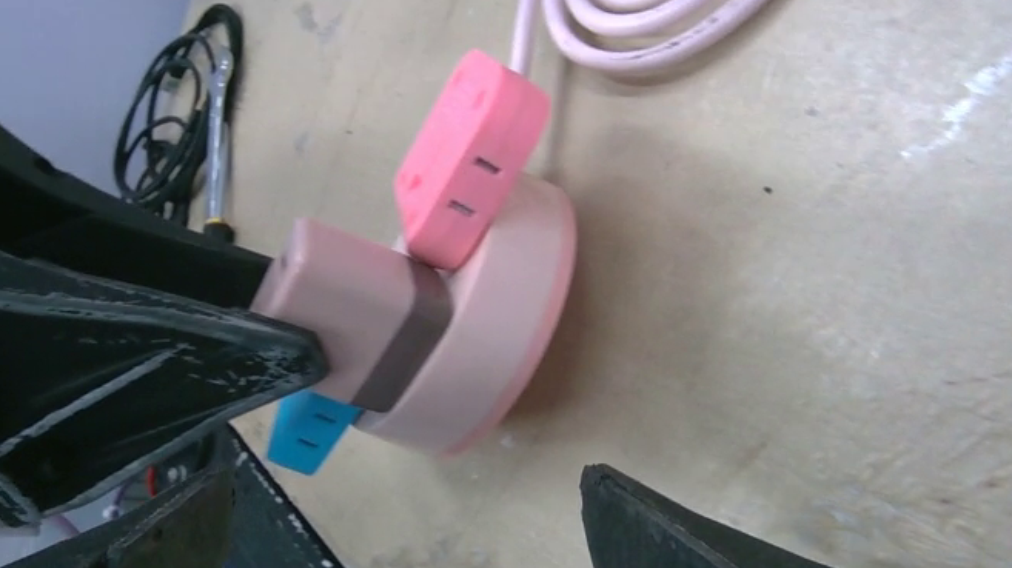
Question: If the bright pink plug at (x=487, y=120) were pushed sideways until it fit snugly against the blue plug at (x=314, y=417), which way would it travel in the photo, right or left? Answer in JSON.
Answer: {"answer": "left"}

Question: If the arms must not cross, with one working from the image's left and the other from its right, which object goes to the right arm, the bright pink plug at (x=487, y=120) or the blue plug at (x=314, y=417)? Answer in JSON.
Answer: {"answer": "the bright pink plug"}

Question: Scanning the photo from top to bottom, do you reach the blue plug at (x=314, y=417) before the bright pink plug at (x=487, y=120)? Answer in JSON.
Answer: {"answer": "no"}

